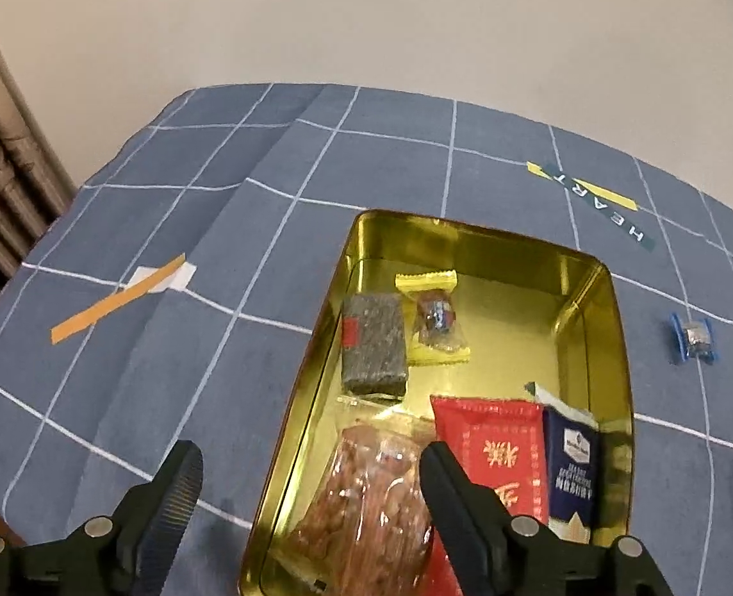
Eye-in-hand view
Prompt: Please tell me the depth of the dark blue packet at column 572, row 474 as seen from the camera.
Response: 174 mm or so.

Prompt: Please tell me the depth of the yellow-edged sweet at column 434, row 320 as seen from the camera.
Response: 235 mm or so.

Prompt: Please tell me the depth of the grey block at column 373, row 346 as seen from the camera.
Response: 217 mm or so.

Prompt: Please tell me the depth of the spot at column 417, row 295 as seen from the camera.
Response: 246 mm or so.

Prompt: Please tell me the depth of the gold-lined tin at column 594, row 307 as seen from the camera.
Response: 242 mm or so.

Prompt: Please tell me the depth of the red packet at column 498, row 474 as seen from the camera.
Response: 159 mm or so.

